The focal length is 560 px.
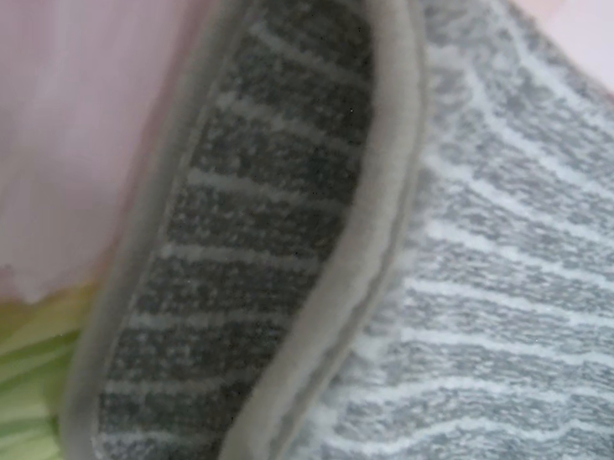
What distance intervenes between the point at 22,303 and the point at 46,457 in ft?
0.10

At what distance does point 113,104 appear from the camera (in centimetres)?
8.8

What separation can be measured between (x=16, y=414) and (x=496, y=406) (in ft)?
0.41

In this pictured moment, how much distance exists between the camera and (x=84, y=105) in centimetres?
8.5

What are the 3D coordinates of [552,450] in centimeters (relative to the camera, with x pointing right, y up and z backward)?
(8.1, -6.9, -20.6)

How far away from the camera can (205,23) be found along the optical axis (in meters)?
0.09

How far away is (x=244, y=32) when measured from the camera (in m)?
0.10

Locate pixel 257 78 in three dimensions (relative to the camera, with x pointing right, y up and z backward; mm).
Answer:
(-9, 26, -99)

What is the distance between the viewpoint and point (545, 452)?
20.3 cm

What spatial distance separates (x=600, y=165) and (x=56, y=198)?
135 millimetres

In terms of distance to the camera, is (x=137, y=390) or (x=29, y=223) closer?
(x=29, y=223)

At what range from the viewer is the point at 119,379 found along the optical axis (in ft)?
0.34

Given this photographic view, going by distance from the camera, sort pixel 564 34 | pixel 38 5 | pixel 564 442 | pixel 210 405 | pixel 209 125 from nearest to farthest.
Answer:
pixel 38 5 → pixel 209 125 → pixel 210 405 → pixel 564 34 → pixel 564 442

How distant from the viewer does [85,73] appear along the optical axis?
0.08 metres

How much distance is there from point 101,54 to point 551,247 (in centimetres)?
12.0

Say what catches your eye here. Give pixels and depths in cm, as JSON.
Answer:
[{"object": "dishcloth", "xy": [538, 308], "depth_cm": 15.9}]

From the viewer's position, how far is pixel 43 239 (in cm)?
8.9

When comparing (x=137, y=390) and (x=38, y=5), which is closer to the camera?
(x=38, y=5)
